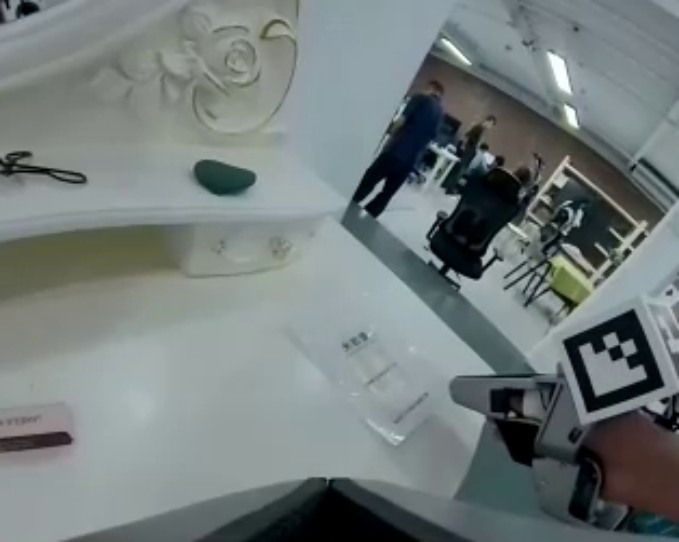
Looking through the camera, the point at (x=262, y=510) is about 7.2 cm away.
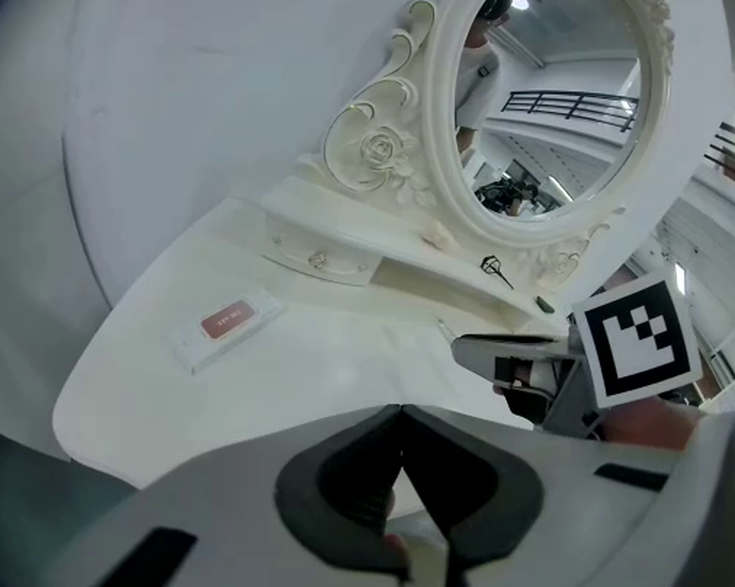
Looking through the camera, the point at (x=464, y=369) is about 31.7 cm away.
